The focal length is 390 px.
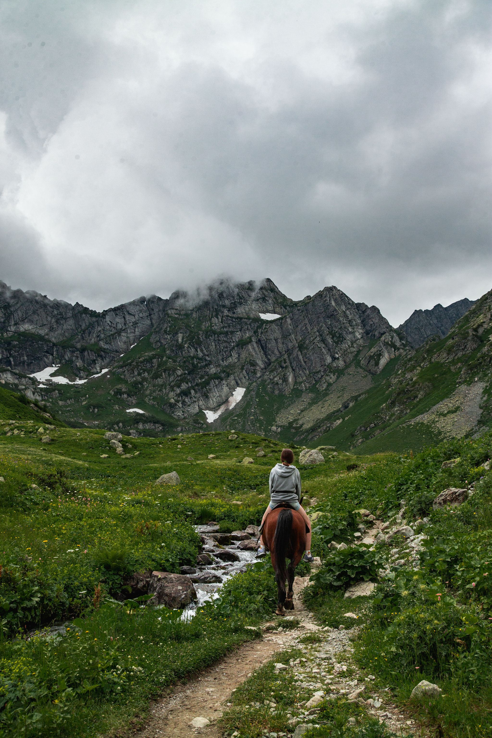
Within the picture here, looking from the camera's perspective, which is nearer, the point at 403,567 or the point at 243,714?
the point at 243,714

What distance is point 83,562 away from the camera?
1289 centimetres

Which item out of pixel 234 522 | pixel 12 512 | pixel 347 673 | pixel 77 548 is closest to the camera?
pixel 347 673

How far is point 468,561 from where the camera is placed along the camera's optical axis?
8.24m

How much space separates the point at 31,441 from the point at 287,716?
209 ft

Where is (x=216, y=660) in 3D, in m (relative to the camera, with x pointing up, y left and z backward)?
(-6.28, 0.63, -8.33)

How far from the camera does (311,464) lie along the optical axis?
170 ft

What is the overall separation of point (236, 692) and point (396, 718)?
9.05ft

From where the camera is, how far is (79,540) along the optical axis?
51.1ft

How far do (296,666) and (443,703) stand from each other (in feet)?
10.3

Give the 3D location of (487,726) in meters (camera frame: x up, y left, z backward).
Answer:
(-4.23, -2.86, -4.57)

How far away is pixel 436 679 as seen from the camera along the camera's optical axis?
584cm

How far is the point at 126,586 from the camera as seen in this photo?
498 inches

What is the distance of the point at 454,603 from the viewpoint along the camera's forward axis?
6.82 metres

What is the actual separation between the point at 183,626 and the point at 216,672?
1.76 metres

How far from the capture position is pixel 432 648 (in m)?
6.42

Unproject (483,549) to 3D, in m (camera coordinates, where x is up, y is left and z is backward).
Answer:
(-4.08, -5.37, -8.73)

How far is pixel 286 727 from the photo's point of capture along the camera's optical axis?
5.43 metres

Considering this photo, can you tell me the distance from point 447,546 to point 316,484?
2618 centimetres

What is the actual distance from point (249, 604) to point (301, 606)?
1630 millimetres

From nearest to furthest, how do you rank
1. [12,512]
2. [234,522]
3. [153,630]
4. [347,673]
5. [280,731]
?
[280,731]
[347,673]
[153,630]
[12,512]
[234,522]

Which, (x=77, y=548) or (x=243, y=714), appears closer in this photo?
(x=243, y=714)

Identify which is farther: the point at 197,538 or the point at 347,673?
the point at 197,538
